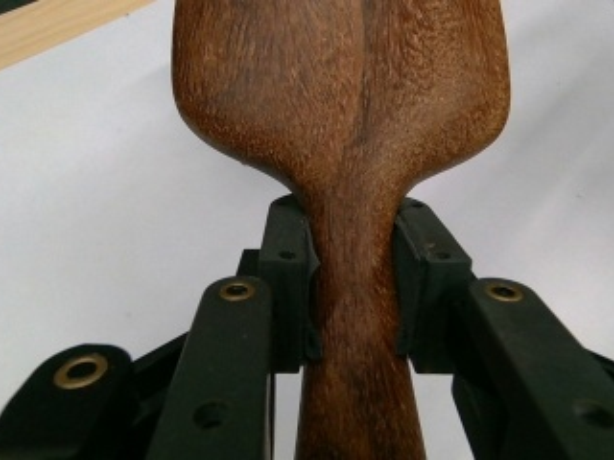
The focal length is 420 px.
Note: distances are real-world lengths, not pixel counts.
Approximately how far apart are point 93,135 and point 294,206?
0.245 m

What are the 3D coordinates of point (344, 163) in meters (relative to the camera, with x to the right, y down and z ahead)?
(0.009, -0.015, 0.097)

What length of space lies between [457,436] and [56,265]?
240mm

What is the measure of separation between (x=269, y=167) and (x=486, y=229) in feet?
0.716

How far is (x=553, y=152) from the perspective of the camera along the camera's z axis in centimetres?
31.6

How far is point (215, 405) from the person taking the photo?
2.05 inches

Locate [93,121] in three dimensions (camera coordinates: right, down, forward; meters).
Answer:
(-0.153, -0.077, 0.301)

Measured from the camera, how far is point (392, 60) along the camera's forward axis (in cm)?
9.7

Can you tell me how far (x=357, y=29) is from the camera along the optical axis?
0.319ft

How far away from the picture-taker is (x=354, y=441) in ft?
0.239

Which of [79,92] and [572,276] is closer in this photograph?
[572,276]

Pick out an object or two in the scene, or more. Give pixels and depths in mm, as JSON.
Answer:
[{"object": "handle", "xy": [354, 317], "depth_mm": 88}]

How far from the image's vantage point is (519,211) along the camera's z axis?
0.286 metres

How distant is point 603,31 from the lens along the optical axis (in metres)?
0.403

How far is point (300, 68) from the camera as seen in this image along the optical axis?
98 millimetres

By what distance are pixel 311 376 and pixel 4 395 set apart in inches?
7.89

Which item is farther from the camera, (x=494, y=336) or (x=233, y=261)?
(x=233, y=261)
